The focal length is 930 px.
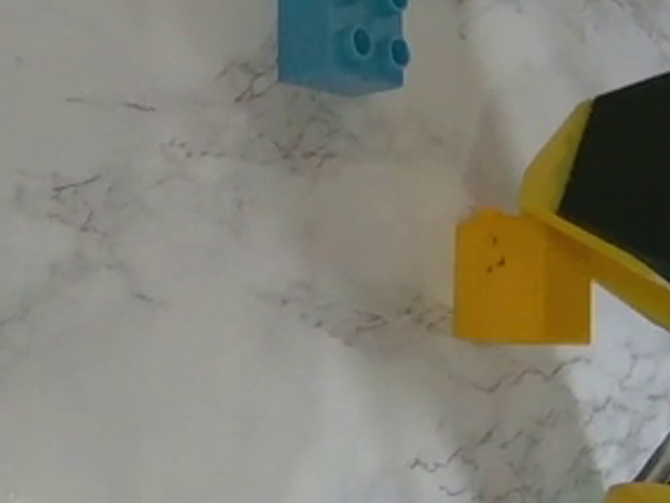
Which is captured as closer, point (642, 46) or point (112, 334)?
point (112, 334)

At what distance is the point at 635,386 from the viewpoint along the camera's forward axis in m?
0.416

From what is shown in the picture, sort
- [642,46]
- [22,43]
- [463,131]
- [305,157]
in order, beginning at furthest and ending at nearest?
[642,46]
[463,131]
[305,157]
[22,43]

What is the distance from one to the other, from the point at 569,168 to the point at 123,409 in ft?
0.461

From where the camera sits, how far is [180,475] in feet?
0.725

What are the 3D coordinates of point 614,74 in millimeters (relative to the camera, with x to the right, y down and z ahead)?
(117, -76, 413)

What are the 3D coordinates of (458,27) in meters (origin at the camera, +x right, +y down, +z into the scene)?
(0.041, -0.076, 0.322)

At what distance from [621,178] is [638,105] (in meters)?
0.021

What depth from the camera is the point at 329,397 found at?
10.40 inches

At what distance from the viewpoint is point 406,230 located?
29.5 cm

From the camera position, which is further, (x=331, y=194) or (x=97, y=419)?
(x=331, y=194)

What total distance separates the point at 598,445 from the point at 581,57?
6.13 inches

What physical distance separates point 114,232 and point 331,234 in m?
0.077

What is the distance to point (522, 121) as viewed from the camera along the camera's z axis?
35.2cm

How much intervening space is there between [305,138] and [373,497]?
10.7 cm

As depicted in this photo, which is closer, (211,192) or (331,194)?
(211,192)

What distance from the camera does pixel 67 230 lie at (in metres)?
0.199

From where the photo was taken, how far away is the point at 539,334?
0.305 metres

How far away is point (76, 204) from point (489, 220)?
0.154 m

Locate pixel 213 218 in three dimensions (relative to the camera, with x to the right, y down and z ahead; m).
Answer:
(-0.031, -0.008, 0.233)

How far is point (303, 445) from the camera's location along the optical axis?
255 millimetres

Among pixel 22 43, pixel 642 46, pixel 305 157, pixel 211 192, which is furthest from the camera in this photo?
pixel 642 46

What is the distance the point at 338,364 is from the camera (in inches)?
10.53
